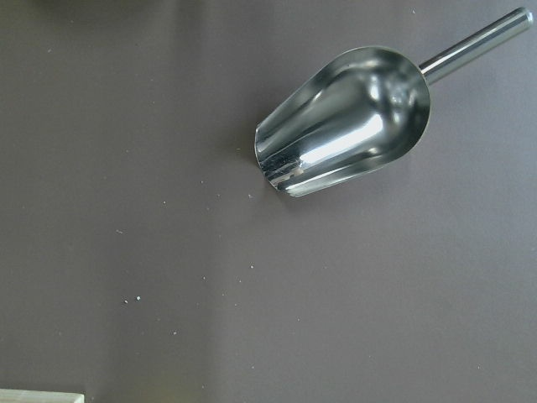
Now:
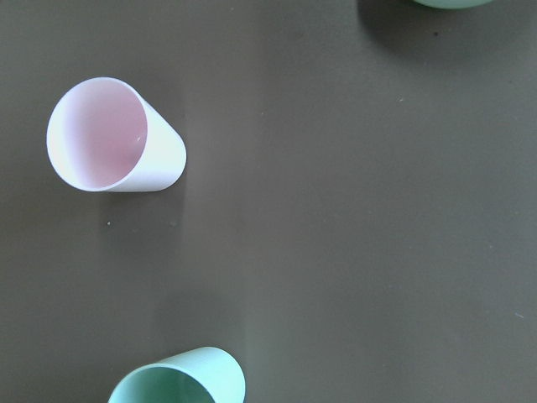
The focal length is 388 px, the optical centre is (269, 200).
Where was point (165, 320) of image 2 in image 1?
out of view
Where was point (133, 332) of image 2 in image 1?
out of view
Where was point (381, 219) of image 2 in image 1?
[14, 154]
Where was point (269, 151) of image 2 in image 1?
out of view
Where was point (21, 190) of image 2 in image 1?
out of view
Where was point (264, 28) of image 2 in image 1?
out of view
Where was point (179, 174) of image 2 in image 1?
out of view
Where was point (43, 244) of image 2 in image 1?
out of view
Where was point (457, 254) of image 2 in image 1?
[70, 185]
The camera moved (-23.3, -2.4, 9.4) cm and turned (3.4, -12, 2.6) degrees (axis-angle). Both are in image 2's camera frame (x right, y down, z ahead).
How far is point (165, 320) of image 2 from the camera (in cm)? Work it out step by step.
Same point in image 1: out of view, so can't triangulate
Depth ≈ 31.3 cm
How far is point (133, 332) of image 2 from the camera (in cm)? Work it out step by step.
Same point in image 1: out of view, so can't triangulate
Depth ≈ 31.7 cm
